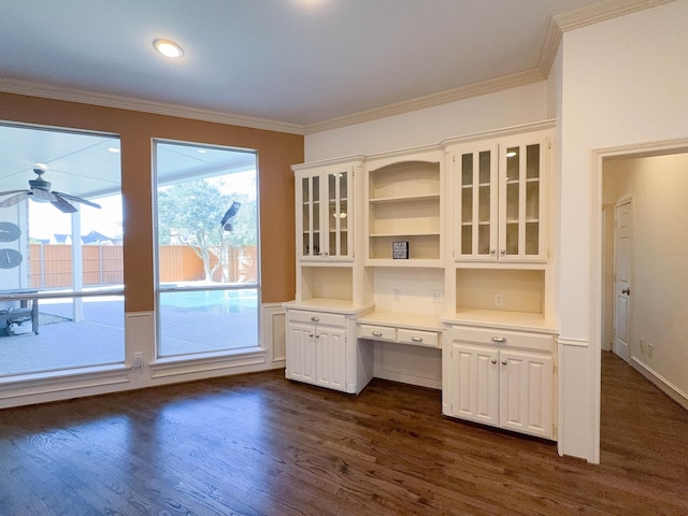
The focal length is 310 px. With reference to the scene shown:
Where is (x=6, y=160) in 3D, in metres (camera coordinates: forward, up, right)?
(3.00, 0.93, -3.23)

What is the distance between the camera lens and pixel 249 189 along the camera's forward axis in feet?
12.6

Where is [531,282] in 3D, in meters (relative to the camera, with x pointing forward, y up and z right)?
(2.80, -0.22, 1.68)

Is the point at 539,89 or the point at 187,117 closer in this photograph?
the point at 539,89

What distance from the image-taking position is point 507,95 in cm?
288

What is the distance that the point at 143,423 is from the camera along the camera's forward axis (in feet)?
8.75

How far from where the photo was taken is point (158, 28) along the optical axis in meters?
2.18

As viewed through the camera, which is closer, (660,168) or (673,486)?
(673,486)

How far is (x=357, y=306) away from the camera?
321cm

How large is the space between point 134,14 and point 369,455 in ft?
11.1

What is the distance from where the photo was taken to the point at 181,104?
11.0ft

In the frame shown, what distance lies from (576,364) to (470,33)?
95.9 inches

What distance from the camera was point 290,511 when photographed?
68.7 inches

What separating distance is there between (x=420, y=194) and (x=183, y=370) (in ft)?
10.6

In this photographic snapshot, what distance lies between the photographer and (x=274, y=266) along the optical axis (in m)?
3.86

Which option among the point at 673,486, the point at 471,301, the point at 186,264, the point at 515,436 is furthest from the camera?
the point at 186,264

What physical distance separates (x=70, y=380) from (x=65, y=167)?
2157 mm

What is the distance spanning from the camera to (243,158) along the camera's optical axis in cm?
380

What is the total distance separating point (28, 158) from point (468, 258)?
4.31 metres

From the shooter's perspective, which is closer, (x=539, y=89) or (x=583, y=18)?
(x=583, y=18)

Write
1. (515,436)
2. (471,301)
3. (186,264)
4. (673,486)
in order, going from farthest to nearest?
1. (186,264)
2. (471,301)
3. (515,436)
4. (673,486)

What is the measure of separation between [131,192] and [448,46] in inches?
130

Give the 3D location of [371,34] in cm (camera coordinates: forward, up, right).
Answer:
(227, 162, 20)
